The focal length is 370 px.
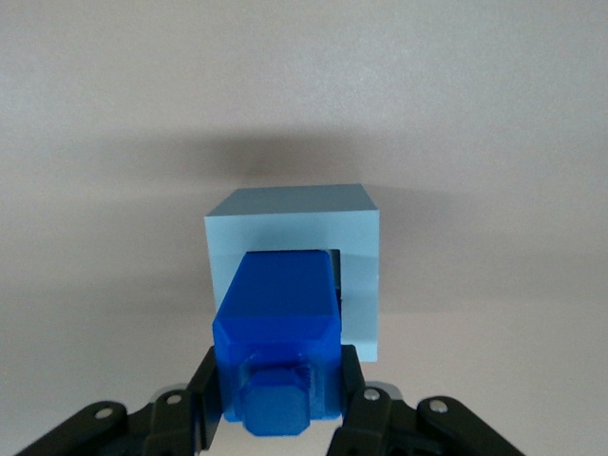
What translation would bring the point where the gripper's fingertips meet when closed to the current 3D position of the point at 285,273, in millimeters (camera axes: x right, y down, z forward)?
(-1, -33, 13)

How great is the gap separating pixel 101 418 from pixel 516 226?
27.4cm

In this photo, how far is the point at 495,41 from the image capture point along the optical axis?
0.768 feet

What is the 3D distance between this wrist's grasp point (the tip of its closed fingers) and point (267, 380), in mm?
33

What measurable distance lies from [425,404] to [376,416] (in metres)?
0.015

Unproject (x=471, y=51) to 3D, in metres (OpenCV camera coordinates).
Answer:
(0.106, -0.115, 0.236)

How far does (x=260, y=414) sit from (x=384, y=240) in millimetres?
175

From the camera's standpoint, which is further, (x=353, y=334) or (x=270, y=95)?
(x=270, y=95)

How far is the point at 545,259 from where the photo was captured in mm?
274

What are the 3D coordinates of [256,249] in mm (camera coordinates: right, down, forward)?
(-27, 11, 191)

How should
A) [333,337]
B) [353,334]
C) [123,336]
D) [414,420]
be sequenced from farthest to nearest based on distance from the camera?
1. [123,336]
2. [353,334]
3. [333,337]
4. [414,420]

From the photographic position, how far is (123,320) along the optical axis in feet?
0.972

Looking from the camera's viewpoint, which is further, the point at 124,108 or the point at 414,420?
the point at 124,108

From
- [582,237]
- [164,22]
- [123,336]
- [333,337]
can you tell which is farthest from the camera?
[123,336]

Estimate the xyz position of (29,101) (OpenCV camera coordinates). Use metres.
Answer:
(-0.192, -0.088, 0.250)

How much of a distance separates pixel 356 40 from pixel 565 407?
1.120ft

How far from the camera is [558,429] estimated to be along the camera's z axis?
0.317m

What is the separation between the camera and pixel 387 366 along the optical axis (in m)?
0.303

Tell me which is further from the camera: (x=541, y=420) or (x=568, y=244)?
(x=541, y=420)

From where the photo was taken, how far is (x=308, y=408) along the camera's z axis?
12.3cm

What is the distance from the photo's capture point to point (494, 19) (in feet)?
0.757

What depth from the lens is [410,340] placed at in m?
0.296

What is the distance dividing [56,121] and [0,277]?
137 mm

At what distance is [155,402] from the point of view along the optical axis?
4.10 inches

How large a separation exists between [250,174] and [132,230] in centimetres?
10.0

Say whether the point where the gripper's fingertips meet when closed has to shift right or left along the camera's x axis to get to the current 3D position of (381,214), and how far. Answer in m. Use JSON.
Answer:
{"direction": "right", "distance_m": 0.063}

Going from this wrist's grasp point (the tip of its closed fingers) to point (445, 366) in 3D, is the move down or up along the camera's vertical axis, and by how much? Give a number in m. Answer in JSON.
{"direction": "down", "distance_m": 0.061}
